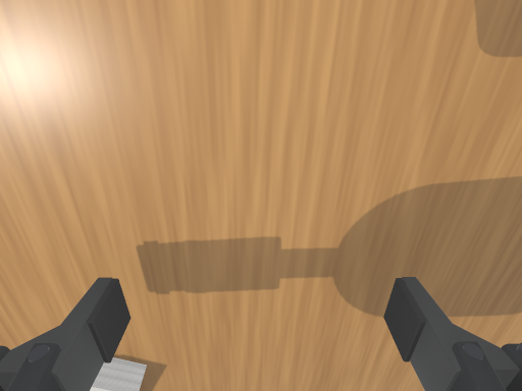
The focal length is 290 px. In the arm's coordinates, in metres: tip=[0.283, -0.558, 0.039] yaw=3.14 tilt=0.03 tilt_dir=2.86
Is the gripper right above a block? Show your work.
Block: pixel (119, 376)
Going straight down, the gripper lands at: (256, 268)
Gap right in the picture ≈ -0.069 m
Gap up in the picture ≈ -0.062 m
Picture right, in the arm's axes = (cos(yaw), sin(yaw)) = (cos(3.14), sin(3.14)) = (-1.000, 0.002)
Picture up, in the arm's axes = (-sin(yaw), cos(yaw)) = (-0.002, -1.000)
Move = gap right * picture right + gap up * picture up = -0.069 * (-1.000, 0.002) + (-0.062) * (-0.002, -1.000) = (0.069, 0.062) m
Target = tip + move = (0.283, -0.558) + (0.069, 0.062) = (0.352, -0.496) m
Distance to move = sqrt(0.069^2 + 0.062^2) = 0.093 m
Lined up (within 0.02 m)? 0.093 >= 0.02, so no
